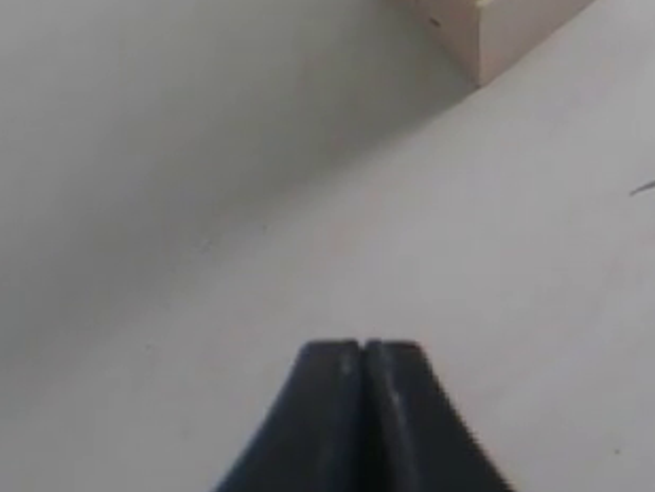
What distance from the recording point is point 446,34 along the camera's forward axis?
17.31 inches

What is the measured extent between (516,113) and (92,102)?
0.628 feet

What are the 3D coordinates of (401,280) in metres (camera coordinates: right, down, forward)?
(0.031, 0.014, 0.436)

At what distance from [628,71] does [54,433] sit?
0.285 meters

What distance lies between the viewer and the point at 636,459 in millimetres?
407

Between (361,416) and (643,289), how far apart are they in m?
0.345

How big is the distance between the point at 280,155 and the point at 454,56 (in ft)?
0.289

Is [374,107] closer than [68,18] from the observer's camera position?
Yes

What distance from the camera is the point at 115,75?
1.565ft

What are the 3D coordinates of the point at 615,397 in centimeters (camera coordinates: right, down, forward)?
(11.3, 5.9, 41.4)

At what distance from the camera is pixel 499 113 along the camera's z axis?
44.7cm

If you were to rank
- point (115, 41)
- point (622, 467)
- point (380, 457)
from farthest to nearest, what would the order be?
point (115, 41), point (622, 467), point (380, 457)

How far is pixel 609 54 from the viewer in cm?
44.6

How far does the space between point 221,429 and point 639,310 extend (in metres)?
0.174

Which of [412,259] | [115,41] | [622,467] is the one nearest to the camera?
[622,467]

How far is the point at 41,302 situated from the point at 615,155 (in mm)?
252

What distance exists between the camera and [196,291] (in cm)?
44.7

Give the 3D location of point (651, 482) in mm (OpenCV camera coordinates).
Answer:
(123, 89, 405)

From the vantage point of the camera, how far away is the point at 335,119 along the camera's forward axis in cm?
45.7

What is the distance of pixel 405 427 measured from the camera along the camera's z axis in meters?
0.096

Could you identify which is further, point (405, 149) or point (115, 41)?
point (115, 41)

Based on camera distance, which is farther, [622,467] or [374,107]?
[374,107]

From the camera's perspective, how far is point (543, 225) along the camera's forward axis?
43.3cm
